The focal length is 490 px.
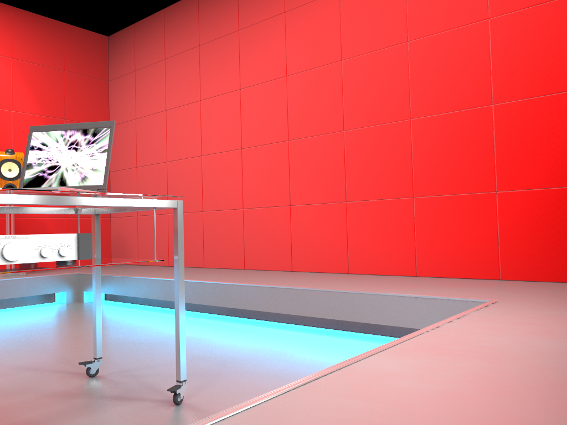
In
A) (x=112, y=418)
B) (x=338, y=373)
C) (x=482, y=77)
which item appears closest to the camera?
(x=338, y=373)

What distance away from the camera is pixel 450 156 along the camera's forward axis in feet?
9.70

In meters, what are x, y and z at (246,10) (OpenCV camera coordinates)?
(-0.30, -1.67, 4.06)

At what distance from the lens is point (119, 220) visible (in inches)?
205

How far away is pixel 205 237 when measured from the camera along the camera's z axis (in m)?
4.35

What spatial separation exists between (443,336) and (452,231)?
1.66 m

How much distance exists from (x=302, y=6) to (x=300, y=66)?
0.45 metres

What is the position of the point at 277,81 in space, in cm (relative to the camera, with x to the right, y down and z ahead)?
(-5, -103, 384)

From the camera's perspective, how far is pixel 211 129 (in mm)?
4312

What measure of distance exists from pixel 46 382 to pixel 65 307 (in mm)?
2130

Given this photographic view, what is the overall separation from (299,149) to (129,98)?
235cm

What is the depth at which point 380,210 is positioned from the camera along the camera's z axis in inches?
128

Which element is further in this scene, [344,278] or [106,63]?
[106,63]

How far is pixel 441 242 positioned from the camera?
2989mm

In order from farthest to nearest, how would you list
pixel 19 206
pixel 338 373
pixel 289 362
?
1. pixel 19 206
2. pixel 289 362
3. pixel 338 373

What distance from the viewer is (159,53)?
4.80 metres

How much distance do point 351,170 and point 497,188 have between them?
0.98 metres

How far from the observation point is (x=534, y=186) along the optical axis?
2663 millimetres

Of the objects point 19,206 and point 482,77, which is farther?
point 19,206

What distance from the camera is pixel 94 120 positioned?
17.2 feet

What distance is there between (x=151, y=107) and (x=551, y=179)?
3.65 meters

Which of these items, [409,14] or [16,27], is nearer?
[409,14]

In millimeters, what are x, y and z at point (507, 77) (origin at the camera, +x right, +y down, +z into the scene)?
(1258, -760, 2758)
